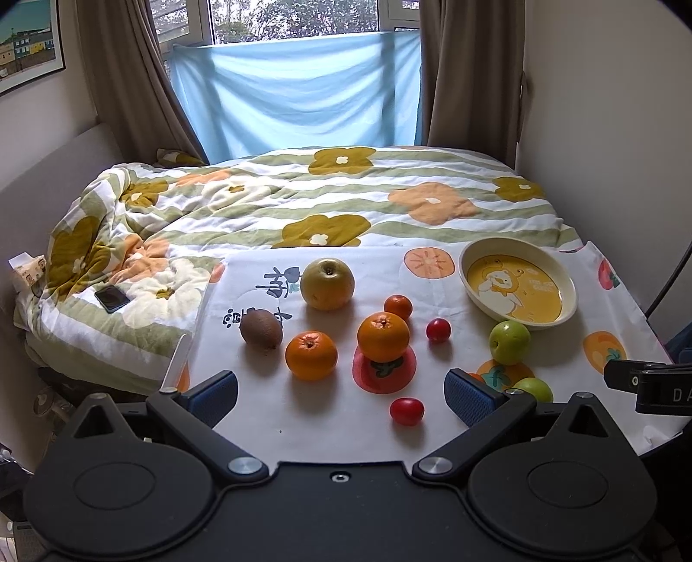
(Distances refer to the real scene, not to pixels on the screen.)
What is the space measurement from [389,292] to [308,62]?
1.47m

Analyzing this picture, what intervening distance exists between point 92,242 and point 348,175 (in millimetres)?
966

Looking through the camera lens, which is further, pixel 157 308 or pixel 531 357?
pixel 157 308

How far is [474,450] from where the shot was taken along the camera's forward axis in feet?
0.22

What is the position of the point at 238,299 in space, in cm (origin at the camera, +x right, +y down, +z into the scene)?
(-15.3, -0.2, 46.9)

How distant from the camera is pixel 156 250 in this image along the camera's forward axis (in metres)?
0.93

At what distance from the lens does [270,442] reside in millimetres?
315

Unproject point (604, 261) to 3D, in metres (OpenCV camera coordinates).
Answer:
(0.494, -0.073, 0.450)

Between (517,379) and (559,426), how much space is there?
1.071 ft

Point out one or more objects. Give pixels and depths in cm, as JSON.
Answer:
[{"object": "yellow duck bowl", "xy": [567, 311], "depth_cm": 38.2}, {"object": "yellow pear", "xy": [328, 283], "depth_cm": 41.2}, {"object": "flowered quilt", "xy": [303, 208], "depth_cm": 103.1}, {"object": "phone", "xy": [111, 298], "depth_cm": 76.9}, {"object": "kiwi", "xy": [261, 329], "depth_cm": 38.6}]

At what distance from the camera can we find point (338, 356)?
393 mm

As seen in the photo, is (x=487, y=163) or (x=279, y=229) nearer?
(x=279, y=229)

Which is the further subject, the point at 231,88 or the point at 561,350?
the point at 231,88

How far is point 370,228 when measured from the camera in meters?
0.89

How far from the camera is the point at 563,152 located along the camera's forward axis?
99.9cm

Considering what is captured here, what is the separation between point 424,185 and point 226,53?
1.23 meters

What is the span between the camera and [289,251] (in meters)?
0.55

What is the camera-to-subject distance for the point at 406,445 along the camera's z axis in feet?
1.00
